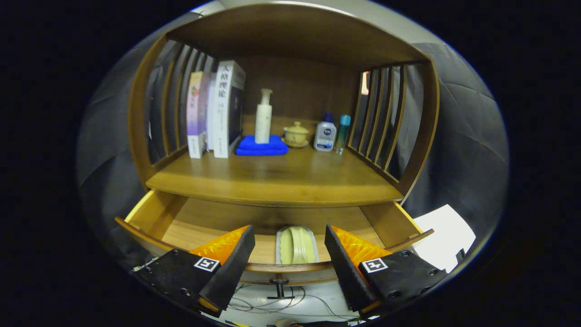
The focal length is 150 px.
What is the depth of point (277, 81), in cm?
41.4
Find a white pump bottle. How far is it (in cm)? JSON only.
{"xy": [263, 118], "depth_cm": 38.5}
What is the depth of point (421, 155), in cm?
20.7
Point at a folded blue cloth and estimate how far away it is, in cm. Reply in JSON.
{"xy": [262, 146], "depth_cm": 36.5}
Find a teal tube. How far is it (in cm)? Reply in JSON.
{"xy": [342, 131], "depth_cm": 43.8}
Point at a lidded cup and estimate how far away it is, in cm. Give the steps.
Location: (296, 134)
Opposite edges: (283, 133), (309, 135)
Apparent span = √((309 - 283)² + (135 - 133)²) = 26 px
Physical span ≈ 7.6 cm
Depth = focal length · physical span / apparent span = 150 · 7.6 / 26 = 43.8 cm
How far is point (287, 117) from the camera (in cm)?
48.4
